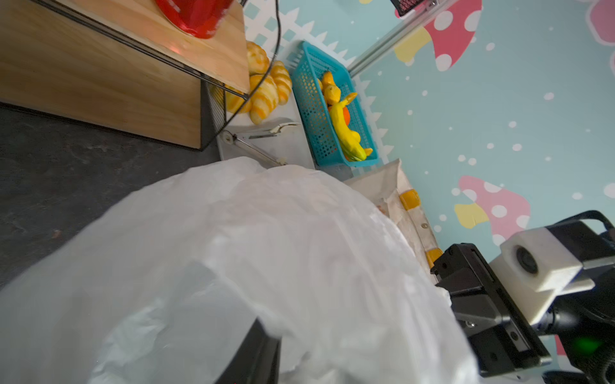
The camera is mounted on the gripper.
<question>How far away does point (390, 113) sit from the point where this was shot? [m] Use a full sentence.</question>
<answer>From the lens, point (390, 113) is about 0.734 metres away.</answer>
<question>Is point (510, 208) more distant from the camera than 1 metre?</question>
<answer>No</answer>
<question>Please report the distance between the lens and point (522, 355). [m] Use a full sentence.</question>
<answer>The range from the camera to point (522, 355) is 0.176 metres.</answer>
<question>From where this photo was taken, how far away is point (466, 175)? [m] Use a full sentence.</question>
<answer>The camera sees point (466, 175) at a depth of 0.620 metres.</answer>
<question>What distance separates point (195, 128) from the camera? [m] Use a full sentence.</question>
<answer>Point (195, 128) has a depth from the camera of 0.374 metres.</answer>
<question>What's the depth of point (66, 47) in this frame? [m] Use a full sentence.</question>
<answer>Seen from the camera, point (66, 47) lies at a depth of 0.276 metres.</answer>
<question>Give the depth of point (354, 51) relative to the camera. [m] Use a full sentence.</question>
<answer>The z-distance from the camera to point (354, 51) is 0.716 metres.</answer>
<question>For the log: distance between point (195, 128) and point (466, 175)? [m] Use a full sentence.</question>
<answer>The straight-line distance between point (195, 128) and point (466, 175) is 0.699 metres.</answer>
